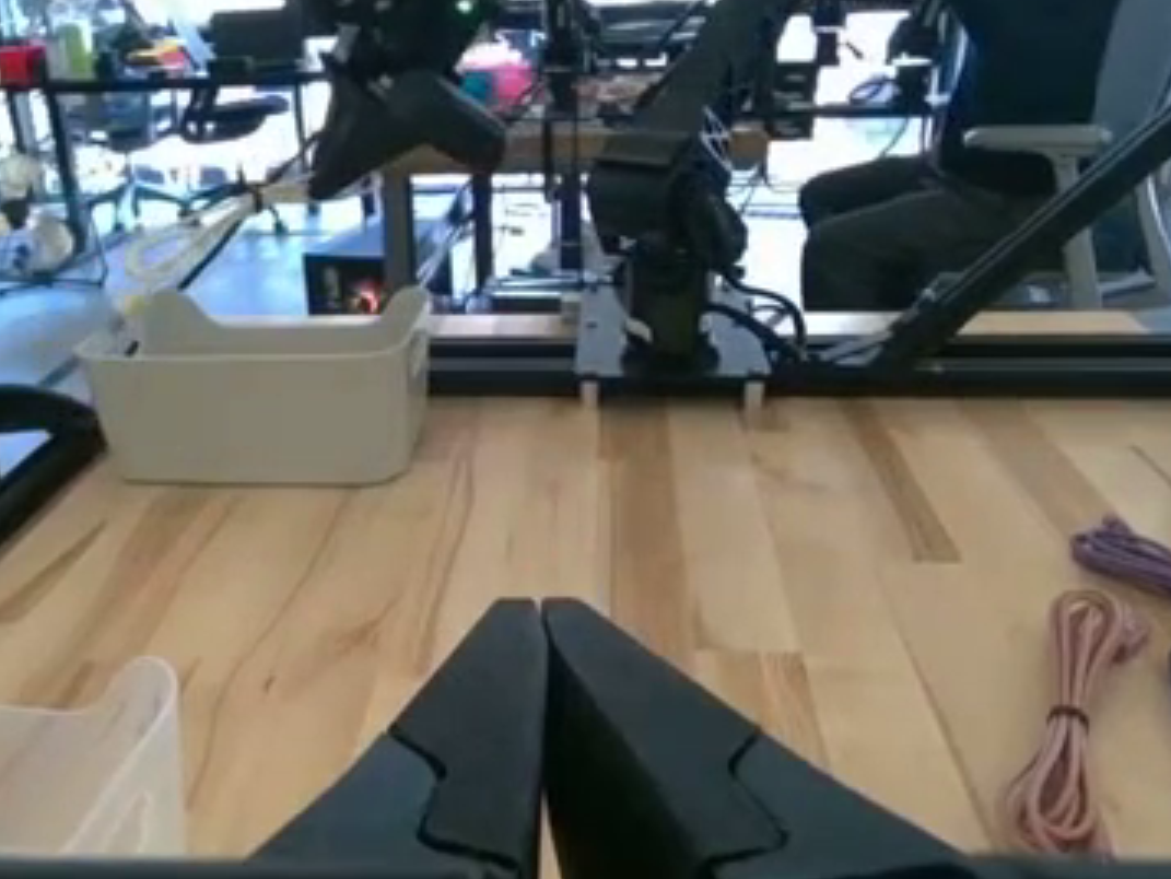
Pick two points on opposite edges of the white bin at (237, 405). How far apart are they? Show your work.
Physical size ≈ 18.8 cm
Edge pixels: (93, 387), (424, 387)
Size in the image = 424 − 93 = 331 px
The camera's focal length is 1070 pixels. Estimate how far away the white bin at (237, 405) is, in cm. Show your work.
Distance = focal length × physical size / size in the image = 1070 × 18.8 / 331 = 60.8 cm
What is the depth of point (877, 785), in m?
0.378
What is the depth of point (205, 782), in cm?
39.9
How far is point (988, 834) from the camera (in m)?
0.353
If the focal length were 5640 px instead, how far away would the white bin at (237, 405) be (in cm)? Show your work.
Distance = focal length × physical size / size in the image = 5640 × 18.8 / 331 = 320.3 cm
